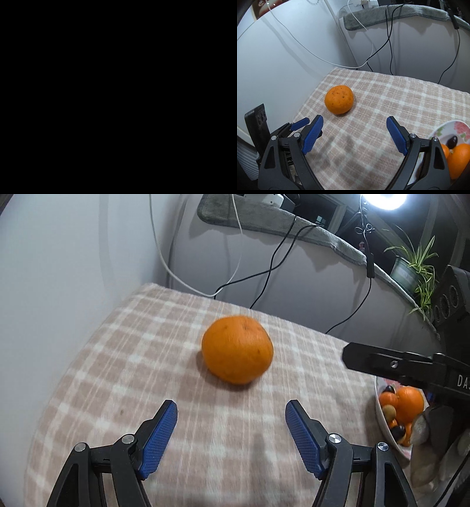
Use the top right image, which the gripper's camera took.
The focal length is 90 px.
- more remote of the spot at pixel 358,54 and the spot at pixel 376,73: The spot at pixel 358,54.
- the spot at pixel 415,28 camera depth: 19cm.
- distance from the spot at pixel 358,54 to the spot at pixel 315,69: 25cm.
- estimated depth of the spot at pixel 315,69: 33cm.
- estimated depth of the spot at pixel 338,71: 35cm.
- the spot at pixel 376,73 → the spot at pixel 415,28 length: 22cm.
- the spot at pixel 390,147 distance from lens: 14cm.
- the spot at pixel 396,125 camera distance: 9cm.
